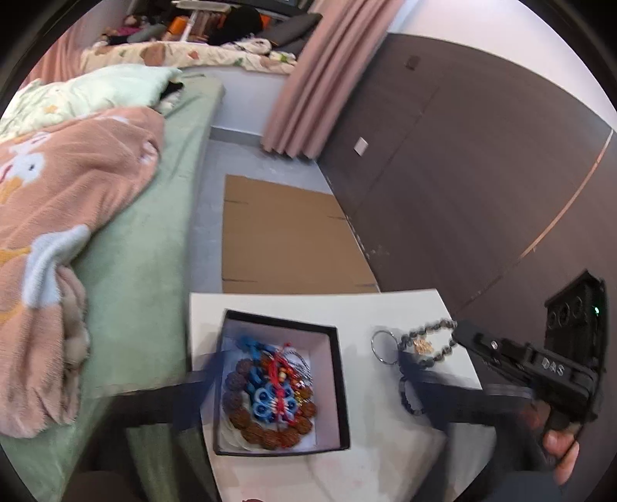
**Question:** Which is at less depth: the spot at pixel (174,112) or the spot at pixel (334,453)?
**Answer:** the spot at pixel (334,453)

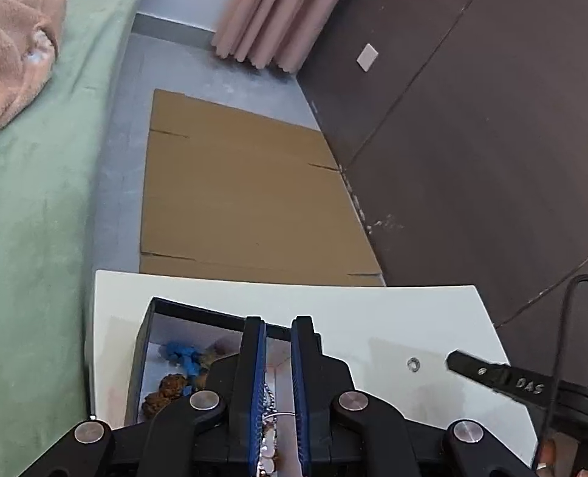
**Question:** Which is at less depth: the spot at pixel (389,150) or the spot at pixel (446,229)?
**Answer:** the spot at pixel (446,229)

